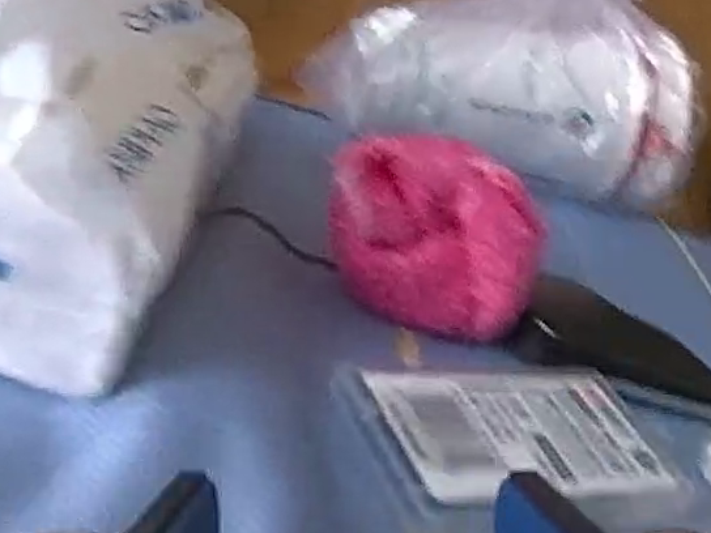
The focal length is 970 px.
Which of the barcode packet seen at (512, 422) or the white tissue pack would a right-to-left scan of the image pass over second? the white tissue pack
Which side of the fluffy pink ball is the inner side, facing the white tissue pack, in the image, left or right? left
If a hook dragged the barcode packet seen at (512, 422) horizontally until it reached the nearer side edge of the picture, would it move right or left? right
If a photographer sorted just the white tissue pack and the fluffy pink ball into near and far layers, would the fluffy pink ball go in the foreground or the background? the background
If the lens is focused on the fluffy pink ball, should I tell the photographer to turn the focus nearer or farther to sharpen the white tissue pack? nearer
